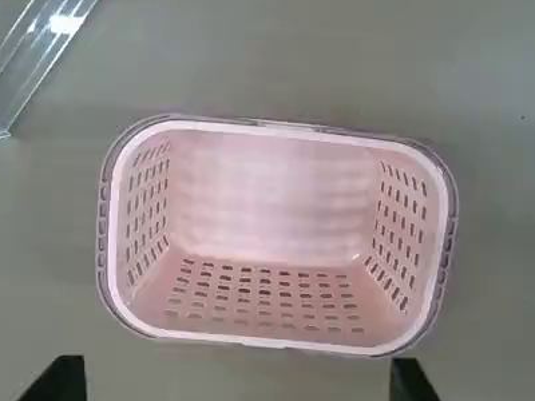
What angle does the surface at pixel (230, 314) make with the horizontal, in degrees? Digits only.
87

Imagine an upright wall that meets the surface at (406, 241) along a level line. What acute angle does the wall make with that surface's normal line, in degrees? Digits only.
85

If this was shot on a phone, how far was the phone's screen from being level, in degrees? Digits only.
13

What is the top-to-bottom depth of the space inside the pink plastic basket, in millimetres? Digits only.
171

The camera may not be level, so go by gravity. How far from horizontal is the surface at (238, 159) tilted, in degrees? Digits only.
2

